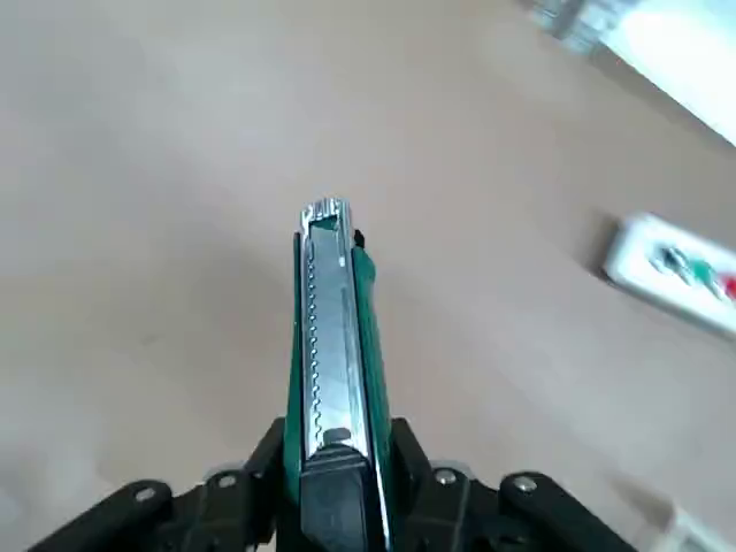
<question>Calculate the distance from the surface at (182, 419) to the surface at (480, 306).</question>
<answer>16.5 inches</answer>
<question>depth check: the surface at (342, 204) vs the surface at (323, 33), which is farther</question>
<answer>The surface at (323, 33)</answer>
<question>Checking: how far is the surface at (182, 419) from my camera right now?</question>
<answer>23.2 inches</answer>
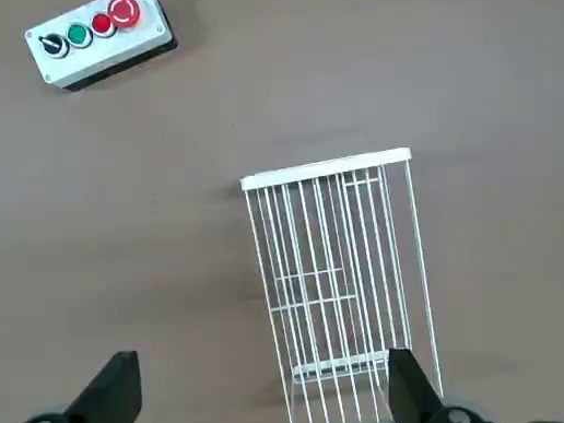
<question>Calculate the distance from the surface at (3, 332) to the surface at (491, 383).</question>
<answer>29.3 inches</answer>
<question>Checking: how far is the surface at (3, 332) from my camera right now?</question>
<answer>25.5 inches</answer>
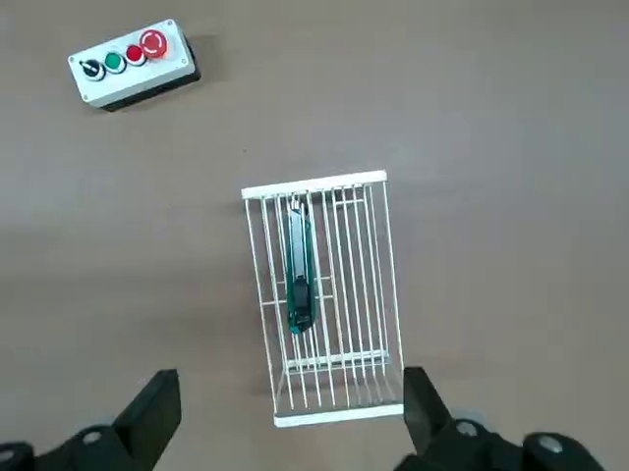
<question>Calculate the distance from the surface at (585, 132) to the surface at (464, 340).</question>
<answer>15.8 inches</answer>
<question>Checking: how far is the surface at (425, 317) from my camera right now?</question>
<answer>25.8 inches</answer>
